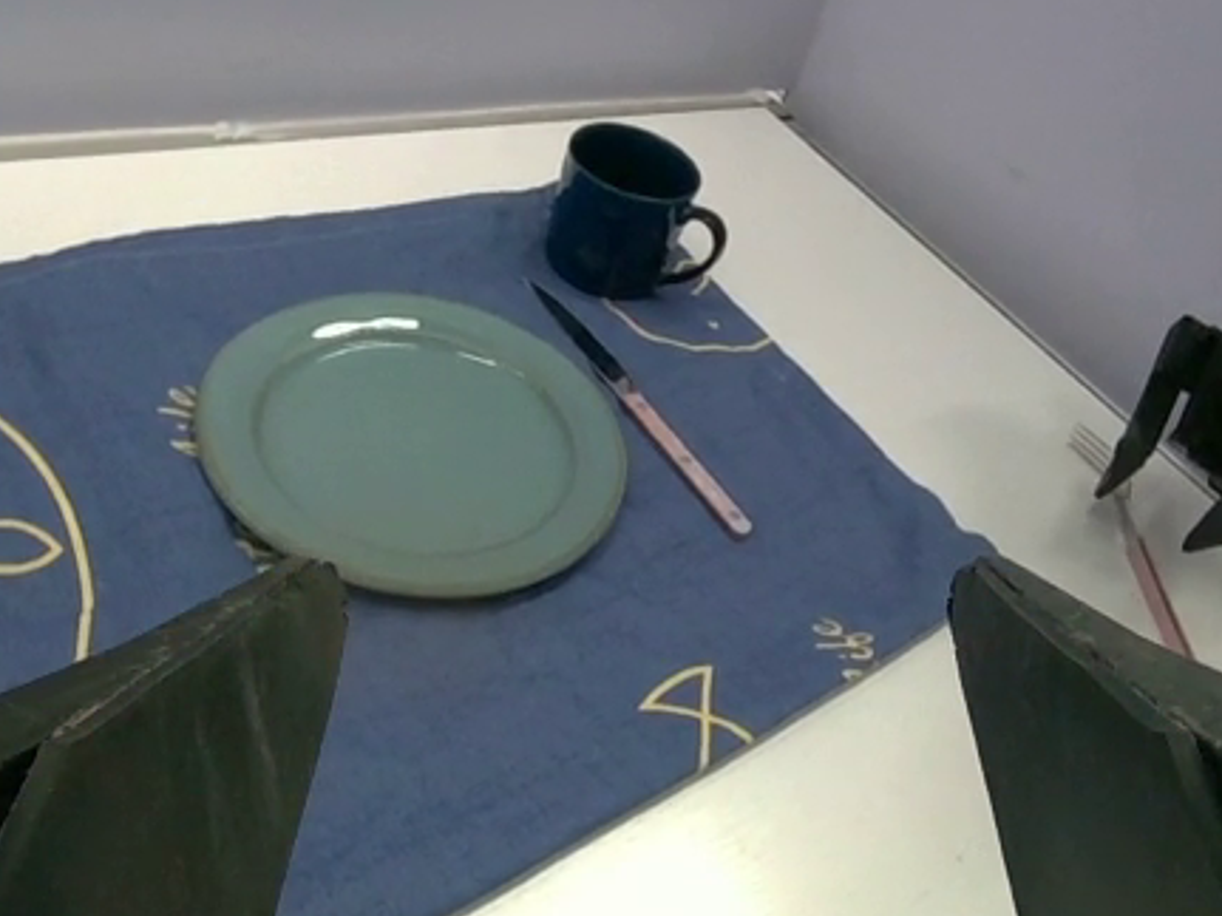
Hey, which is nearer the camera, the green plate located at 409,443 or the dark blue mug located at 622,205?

The green plate

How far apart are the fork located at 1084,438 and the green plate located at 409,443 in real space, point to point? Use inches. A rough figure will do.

19 in

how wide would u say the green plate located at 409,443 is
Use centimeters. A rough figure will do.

22 cm

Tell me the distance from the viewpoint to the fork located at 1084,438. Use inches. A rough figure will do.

32 in

